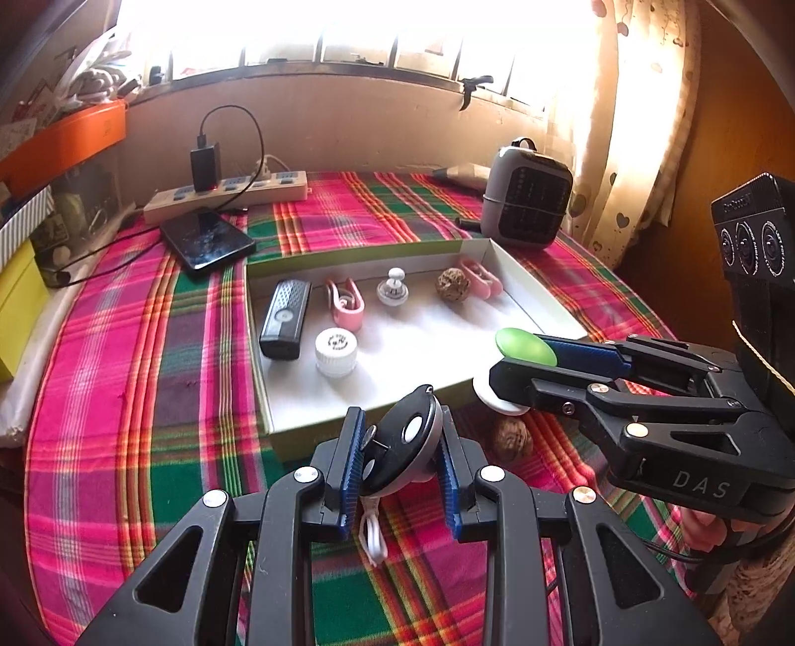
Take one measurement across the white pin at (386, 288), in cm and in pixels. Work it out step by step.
Actual span: about 2.4 cm
Opposite edges: (376, 290), (406, 285)
Span in the image = sqrt((406 - 376)^2 + (290 - 285)^2) = 30 px
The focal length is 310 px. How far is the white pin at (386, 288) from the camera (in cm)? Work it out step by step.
Depth = focal length * actual span / span in the image = 310 * 2.4 / 30 = 24.8 cm
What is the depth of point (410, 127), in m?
0.52
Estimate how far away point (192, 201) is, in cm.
32.4
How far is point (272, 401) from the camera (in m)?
0.17
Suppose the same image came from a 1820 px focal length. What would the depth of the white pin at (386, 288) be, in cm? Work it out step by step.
Depth = focal length * actual span / span in the image = 1820 * 2.4 / 30 = 145.6 cm
